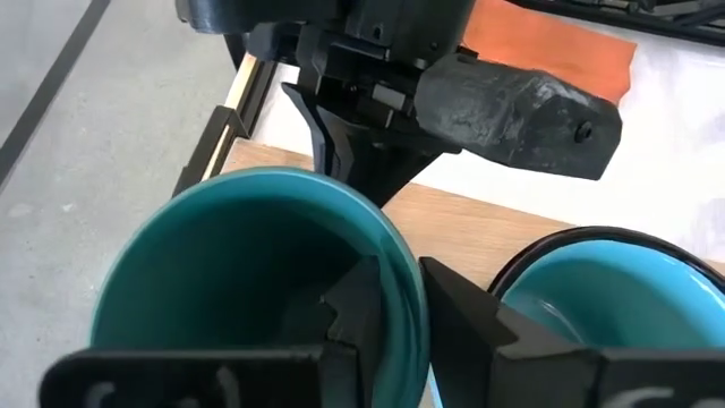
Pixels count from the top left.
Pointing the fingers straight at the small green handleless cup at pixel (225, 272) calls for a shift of 2.4 inches left and 0.5 inches down.
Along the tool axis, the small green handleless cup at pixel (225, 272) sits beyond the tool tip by 0.8 inches.
